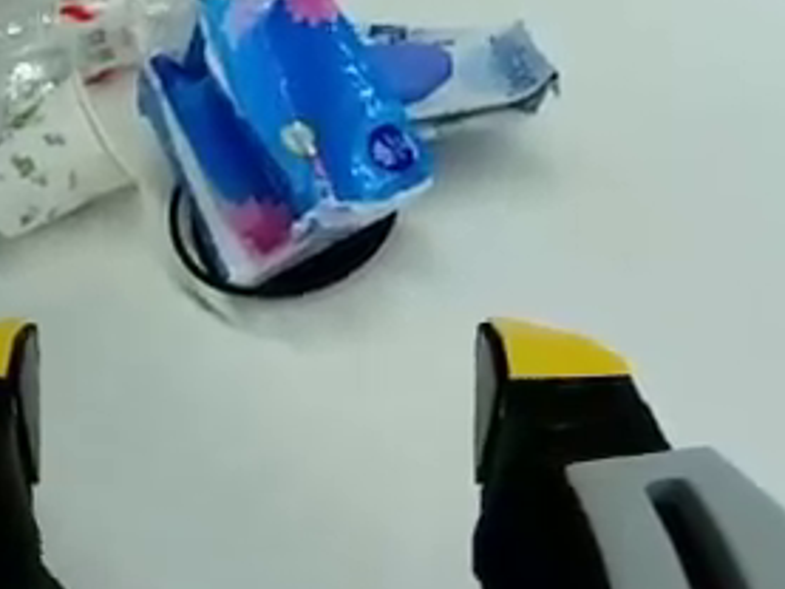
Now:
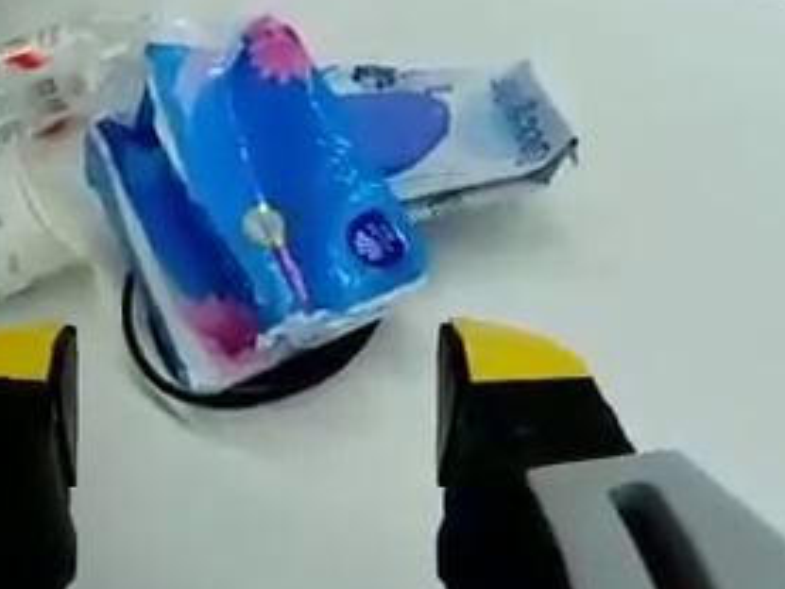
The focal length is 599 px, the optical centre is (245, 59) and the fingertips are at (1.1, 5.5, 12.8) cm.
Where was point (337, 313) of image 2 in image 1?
[361, 203]
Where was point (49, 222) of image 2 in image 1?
[109, 142]
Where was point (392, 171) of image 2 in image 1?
[405, 101]
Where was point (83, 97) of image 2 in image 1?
[131, 48]
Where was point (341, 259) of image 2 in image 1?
[362, 164]
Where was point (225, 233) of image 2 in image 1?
[266, 141]
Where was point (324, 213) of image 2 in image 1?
[348, 128]
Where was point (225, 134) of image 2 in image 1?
[264, 67]
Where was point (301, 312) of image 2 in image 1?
[331, 198]
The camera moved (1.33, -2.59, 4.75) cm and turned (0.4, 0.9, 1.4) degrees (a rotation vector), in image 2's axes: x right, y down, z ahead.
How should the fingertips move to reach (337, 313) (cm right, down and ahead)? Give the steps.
Same point in image 1: (361, 203)
Lens distortion: too large to triangulate
Depth ~ 18.8 cm
Right of the camera ~ 3.1 cm
Down from the camera ~ 8.6 cm
Offset = (right, down, depth) - fingertips = (3.1, 8.6, 18.8) - (1.1, 5.5, 12.8) = (2.0, 3.1, 6.0) cm
Would the fingertips close on that exact spot? no
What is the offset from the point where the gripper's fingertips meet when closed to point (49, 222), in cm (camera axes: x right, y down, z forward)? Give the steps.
Same point in image 1: (109, 142)
Lens distortion: too large to triangulate
Depth ~ 24.4 cm
Right of the camera ~ -8.6 cm
Down from the camera ~ 7.1 cm
Offset = (right, down, depth) - fingertips = (-8.6, 7.1, 24.4) - (1.1, 5.5, 12.8) = (-9.7, 1.6, 11.6) cm
Would the fingertips close on that exact spot? no
